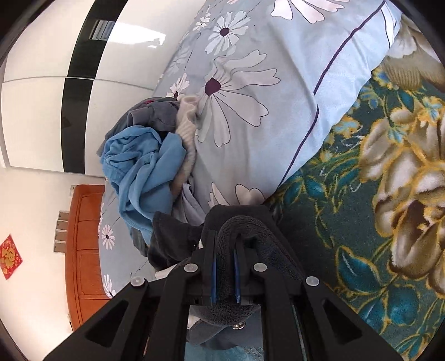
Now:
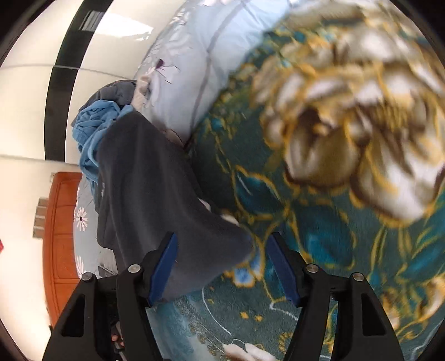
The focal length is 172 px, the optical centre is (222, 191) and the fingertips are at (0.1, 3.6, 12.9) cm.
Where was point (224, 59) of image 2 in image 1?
[333, 109]
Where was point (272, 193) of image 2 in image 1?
[375, 277]
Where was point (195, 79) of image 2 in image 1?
[298, 131]
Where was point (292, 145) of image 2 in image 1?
[399, 238]
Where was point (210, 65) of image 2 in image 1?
[316, 116]
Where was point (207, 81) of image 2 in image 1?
[310, 134]
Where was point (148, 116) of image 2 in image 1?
[208, 155]
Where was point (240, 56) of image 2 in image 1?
[347, 107]
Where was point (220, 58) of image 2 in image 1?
[328, 108]
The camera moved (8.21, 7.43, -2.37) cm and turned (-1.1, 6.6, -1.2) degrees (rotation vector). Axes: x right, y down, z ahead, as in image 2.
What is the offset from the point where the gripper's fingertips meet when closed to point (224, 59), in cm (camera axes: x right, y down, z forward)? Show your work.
Same point in image 1: (333, 109)
Lens distortion: too large to triangulate
Estimated depth ≈ 14.9 cm
Right of the camera ≈ 0.3 cm
Down from the camera ≈ -14.7 cm
Offset = (right, down, depth) - fingertips = (0.3, -14.7, 14.9) - (0.1, 3.6, 12.9) = (0.2, -18.3, 2.0) cm
Is that point where the fingertips would close? no
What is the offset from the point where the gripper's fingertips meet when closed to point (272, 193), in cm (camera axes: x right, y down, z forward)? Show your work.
Same point in image 1: (375, 277)
Lens distortion: too large to triangulate
Estimated depth ≈ 13.0 cm
Right of the camera = (x - centre x) × depth / focal length = (272 - 222) × 13.0 / 172 = 3.8 cm
Down from the camera = (y - centre y) × depth / focal length = (193 - 191) × 13.0 / 172 = 0.2 cm
Offset = (right, down, depth) - fingertips = (3.8, 0.2, 13.0) - (0.1, 3.6, 12.9) = (3.7, -3.4, 0.1) cm
Is that point where the fingertips would close? no
